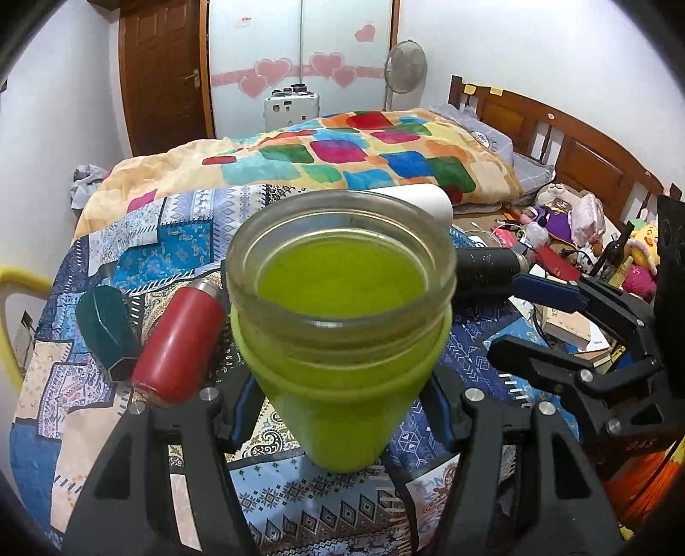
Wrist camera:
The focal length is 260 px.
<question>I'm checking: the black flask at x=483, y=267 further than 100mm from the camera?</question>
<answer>yes</answer>
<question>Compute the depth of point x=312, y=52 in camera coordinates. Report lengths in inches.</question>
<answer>The distance between the lens and point x=312, y=52 is 57.4in.</answer>
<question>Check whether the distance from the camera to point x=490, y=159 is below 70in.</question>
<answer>yes</answer>
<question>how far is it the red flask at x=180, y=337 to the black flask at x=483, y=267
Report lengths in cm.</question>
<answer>A straight line from the red flask at x=180, y=337 to the black flask at x=483, y=267 would be 29.2cm long.</answer>
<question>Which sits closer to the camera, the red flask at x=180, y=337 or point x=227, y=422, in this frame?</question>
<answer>Looking at the red flask at x=180, y=337 and point x=227, y=422, what sits nearer the lens is point x=227, y=422.</answer>
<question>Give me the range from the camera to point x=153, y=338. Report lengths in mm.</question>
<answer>The z-distance from the camera to point x=153, y=338 is 172mm.</answer>
